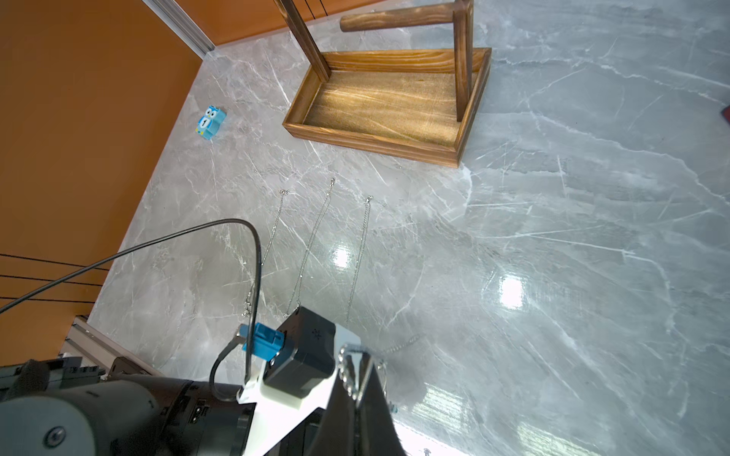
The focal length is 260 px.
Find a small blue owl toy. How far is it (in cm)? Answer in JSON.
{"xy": [209, 124], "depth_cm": 58.0}
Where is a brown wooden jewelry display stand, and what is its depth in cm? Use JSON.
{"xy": [383, 102], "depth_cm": 42.5}
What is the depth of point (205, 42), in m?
0.74
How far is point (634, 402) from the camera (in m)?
0.22
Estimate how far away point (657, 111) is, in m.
0.28
